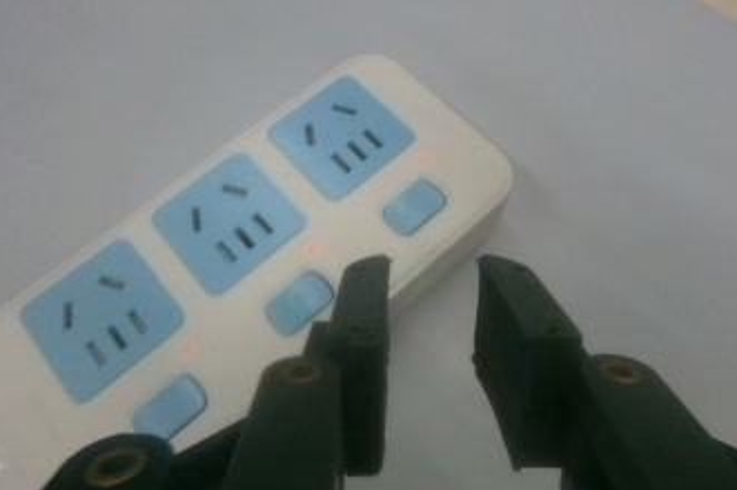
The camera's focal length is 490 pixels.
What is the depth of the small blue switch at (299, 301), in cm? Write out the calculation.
Physical span ≈ 1.8 cm
Edges: (274, 324), (324, 280)
Span in pixels = √((324 − 274)² + (324 − 280)²) = 67 px
Distance = focal length × physical span / span in pixels = 490 × 1.8 / 67 = 13.2 cm
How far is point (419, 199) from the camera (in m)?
0.141
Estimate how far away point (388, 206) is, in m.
0.140
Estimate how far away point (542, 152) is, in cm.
18.0
